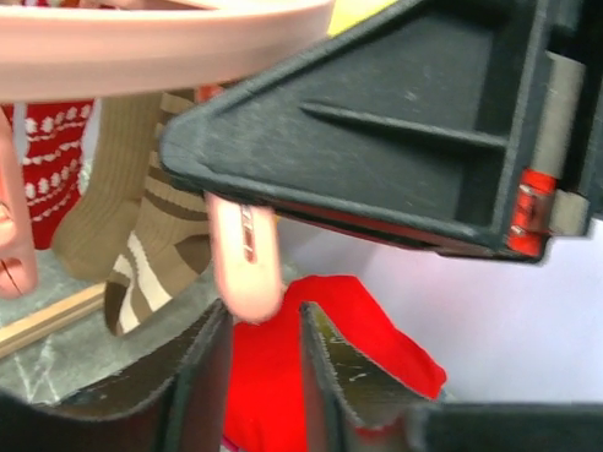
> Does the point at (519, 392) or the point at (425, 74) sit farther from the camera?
The point at (519, 392) is the more distant one.
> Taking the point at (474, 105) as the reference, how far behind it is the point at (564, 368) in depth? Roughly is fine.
I'd say 0.47 metres.
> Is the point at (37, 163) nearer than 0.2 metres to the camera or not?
No.
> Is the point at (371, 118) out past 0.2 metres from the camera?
No.
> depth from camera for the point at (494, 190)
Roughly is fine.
0.11 metres, roughly.
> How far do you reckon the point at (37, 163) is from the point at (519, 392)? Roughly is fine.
It's about 0.63 metres.
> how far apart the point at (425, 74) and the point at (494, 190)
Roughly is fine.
That's roughly 0.03 metres.
